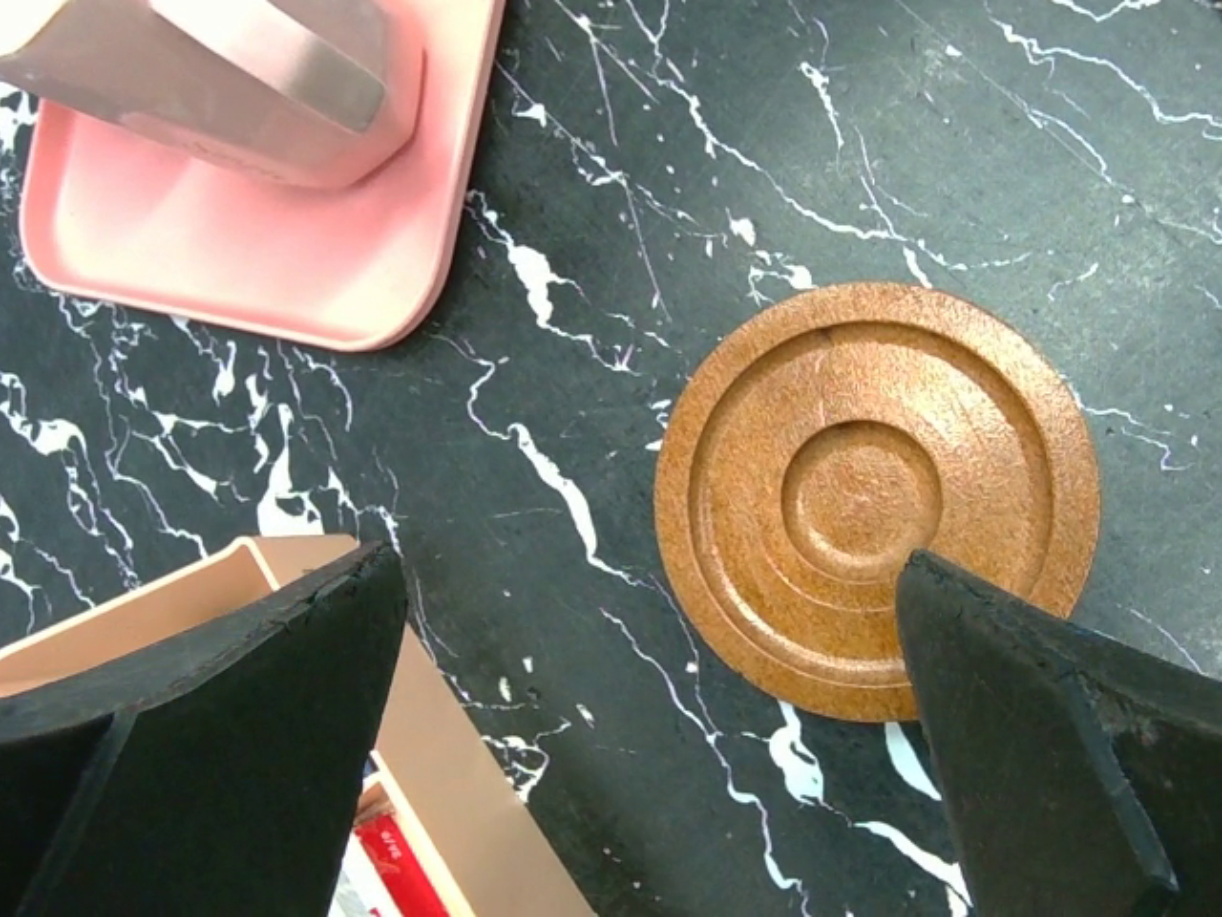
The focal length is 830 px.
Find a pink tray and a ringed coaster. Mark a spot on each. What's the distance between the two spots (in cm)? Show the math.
Pink tray: pixel (161, 234), depth ~ 32.2 cm
Ringed coaster: pixel (875, 438), depth ~ 20.9 cm
Offset across the image ~ 26.5 cm
Depth offset = 32.2 - 20.9 = 11.3 cm
Total distance = sqrt(offset across the image**2 + depth offset**2) = sqrt(26.5**2 + 11.3**2) = 28.8 cm
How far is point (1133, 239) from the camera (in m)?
0.194
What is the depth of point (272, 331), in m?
0.282
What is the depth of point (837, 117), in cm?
22.3
